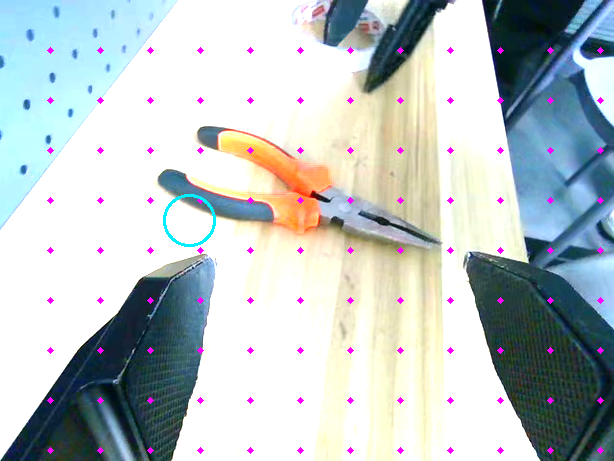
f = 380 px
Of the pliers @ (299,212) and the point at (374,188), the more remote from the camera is the point at (374,188).
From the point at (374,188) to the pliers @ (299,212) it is 5.9 cm.
